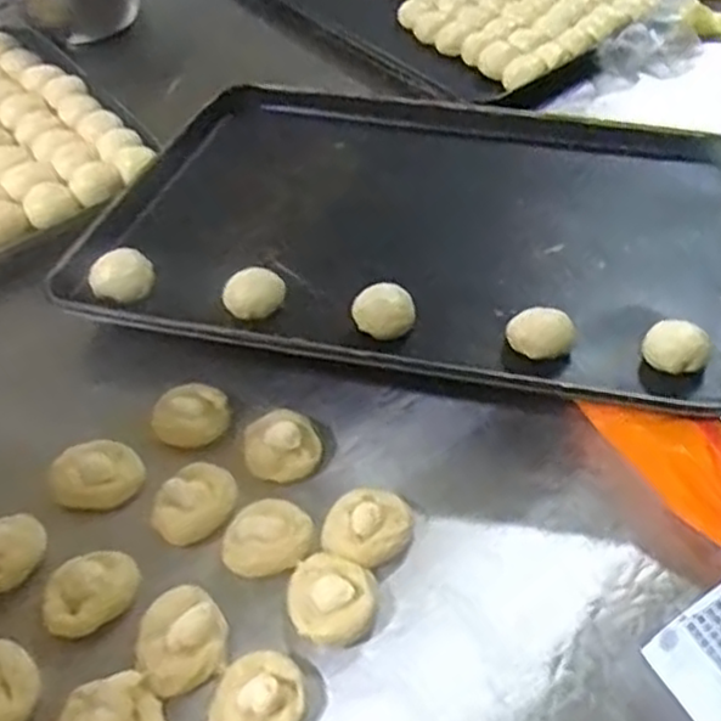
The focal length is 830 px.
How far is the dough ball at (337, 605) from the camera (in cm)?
57.1
